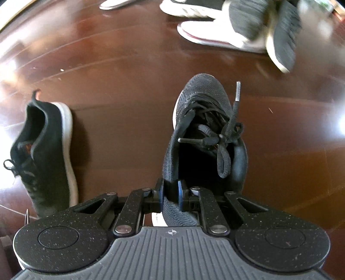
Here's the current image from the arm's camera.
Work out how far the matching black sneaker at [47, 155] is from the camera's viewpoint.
21.5 centimetres, roughly.
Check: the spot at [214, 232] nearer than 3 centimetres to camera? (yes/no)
no
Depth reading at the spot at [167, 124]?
Around 27.5 centimetres.
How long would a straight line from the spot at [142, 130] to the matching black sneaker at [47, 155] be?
Somewhere around 17.7 centimetres.
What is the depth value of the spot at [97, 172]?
Roughly 26.0 centimetres.
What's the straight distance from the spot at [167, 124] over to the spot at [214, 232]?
I get 22.8 centimetres.
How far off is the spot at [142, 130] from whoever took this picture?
It's about 27.3 centimetres away.
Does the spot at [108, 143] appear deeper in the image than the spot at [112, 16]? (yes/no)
no
